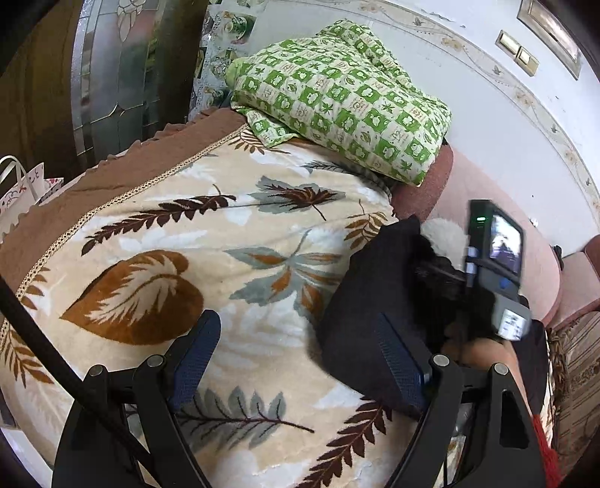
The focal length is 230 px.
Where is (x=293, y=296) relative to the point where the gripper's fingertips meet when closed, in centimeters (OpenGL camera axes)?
(-0.6, -1.9, -13.7)

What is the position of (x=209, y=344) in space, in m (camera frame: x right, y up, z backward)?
(-0.041, -0.043, -0.095)

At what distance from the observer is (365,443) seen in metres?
0.176

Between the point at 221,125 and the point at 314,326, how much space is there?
1.546ft

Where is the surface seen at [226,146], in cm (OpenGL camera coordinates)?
(-15.2, 21.7, -43.3)

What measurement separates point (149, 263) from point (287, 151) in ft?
1.241

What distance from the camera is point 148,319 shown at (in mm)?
175

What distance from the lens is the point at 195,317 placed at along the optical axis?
20.6cm

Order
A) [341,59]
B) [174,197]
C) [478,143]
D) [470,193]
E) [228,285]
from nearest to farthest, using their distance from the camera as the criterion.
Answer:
[228,285]
[174,197]
[341,59]
[470,193]
[478,143]

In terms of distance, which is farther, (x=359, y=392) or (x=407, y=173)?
(x=407, y=173)

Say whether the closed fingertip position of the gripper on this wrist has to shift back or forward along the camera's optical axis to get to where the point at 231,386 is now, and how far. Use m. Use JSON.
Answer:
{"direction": "forward", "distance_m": 0.045}

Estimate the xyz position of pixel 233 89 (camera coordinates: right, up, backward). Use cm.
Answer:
(-16.5, 40.4, -45.9)

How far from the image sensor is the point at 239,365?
0.192 metres

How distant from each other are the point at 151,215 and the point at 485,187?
73.7 centimetres

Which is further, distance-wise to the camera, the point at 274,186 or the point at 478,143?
the point at 478,143

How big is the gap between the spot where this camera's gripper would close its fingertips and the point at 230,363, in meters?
0.111

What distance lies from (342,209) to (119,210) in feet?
1.216

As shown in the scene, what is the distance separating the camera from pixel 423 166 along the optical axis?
36.7 centimetres

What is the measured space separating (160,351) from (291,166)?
0.403 meters

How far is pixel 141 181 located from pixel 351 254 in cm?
36.1

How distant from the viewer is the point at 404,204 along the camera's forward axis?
0.510 meters

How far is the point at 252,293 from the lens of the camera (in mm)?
250

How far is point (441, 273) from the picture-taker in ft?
0.689

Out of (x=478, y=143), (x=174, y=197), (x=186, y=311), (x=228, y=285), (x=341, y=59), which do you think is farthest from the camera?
(x=478, y=143)

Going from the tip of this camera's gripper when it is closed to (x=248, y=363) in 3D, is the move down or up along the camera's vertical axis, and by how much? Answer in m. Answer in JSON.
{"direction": "down", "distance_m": 0.072}

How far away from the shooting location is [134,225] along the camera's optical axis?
25.2cm

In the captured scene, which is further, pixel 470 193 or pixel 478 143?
pixel 478 143
